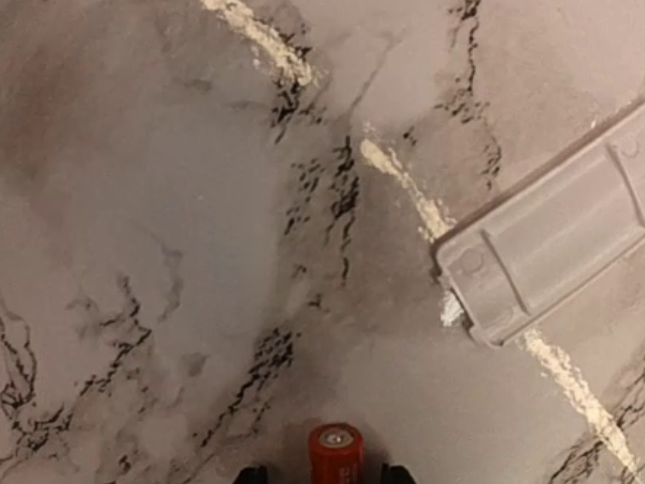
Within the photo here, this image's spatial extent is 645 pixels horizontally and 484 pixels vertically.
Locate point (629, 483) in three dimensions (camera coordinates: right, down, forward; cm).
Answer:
(7.9, 6.3, 10.0)

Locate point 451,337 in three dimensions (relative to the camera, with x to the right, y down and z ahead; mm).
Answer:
(24, 18, 89)

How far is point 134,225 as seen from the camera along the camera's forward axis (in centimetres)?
8.3

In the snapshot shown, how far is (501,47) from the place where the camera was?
7.8cm

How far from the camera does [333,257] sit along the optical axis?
3.35 inches

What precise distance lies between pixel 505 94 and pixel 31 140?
86 mm

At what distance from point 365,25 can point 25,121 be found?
6.4 cm

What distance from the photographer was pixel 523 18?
0.08 metres

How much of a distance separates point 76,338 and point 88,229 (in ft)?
0.07

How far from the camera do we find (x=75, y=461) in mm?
94

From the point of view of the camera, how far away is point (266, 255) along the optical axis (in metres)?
0.09

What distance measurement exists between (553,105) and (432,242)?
1.33 inches

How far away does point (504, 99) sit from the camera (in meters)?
0.08

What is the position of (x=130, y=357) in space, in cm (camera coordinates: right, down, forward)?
(-3.7, 2.2, 8.9)

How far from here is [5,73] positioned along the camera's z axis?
7.6 cm

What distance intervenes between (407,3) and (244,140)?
3.6 cm

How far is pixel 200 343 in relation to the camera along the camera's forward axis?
88 mm

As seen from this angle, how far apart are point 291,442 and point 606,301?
70 millimetres
